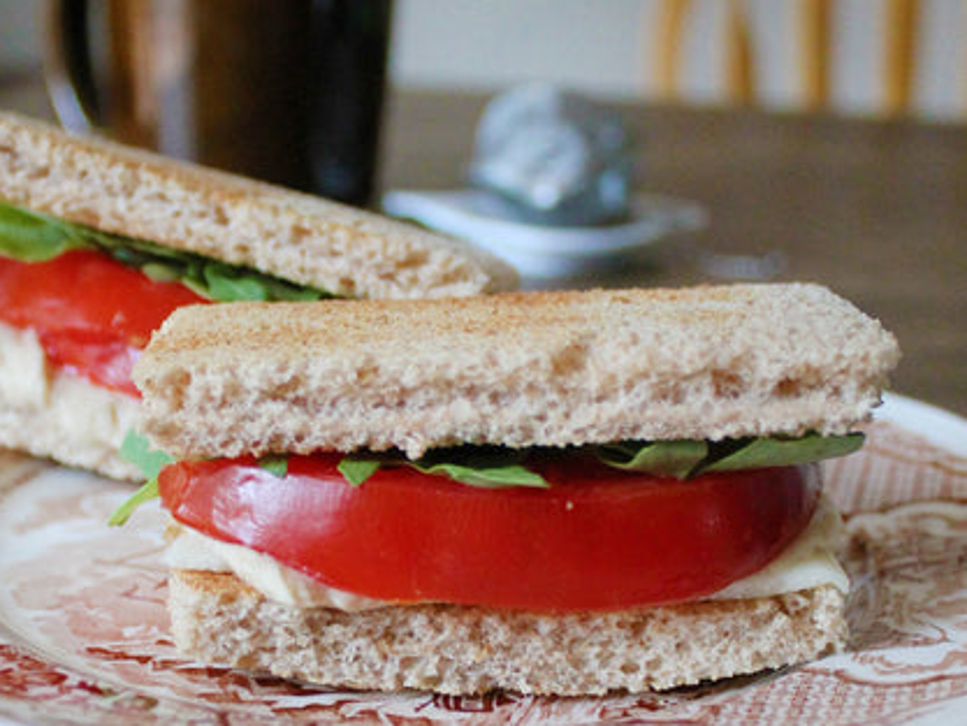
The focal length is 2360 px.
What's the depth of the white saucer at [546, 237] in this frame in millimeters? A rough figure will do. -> Approx. 690mm.
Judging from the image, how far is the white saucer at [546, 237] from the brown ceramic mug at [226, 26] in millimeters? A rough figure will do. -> Approx. 111mm.
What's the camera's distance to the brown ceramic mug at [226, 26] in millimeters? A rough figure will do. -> Approx. 676mm.
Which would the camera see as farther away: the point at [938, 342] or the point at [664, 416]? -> The point at [938, 342].
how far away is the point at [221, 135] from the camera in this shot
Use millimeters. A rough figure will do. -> Approx. 688mm.
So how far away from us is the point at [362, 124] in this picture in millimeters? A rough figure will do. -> Approx. 702mm.
